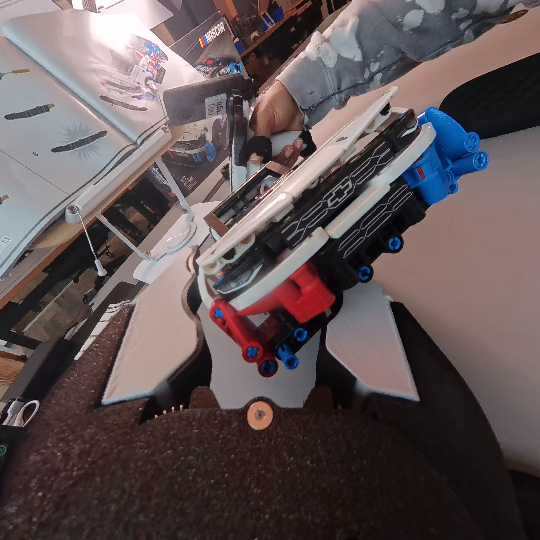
From the viewpoint, the grey table at [467, 292] is farther than the toy brick race car at [318, 216] by approximately 9.7 cm.
Comparing the surface at [362, 132] with the open instruction booklet at [73, 102], the object at greater depth is the open instruction booklet at [73, 102].
Along the camera's viewing axis, the white stand at [172, 242] is 46.6 cm out.
Measured in 3D, the distance from the white stand at [172, 242] to the open instruction booklet at [73, 102] is 24.3 cm.
The depth at the surface at [225, 373] is 23.1 cm.
Looking through the camera, the surface at [79, 0] is about 44.2 cm away.
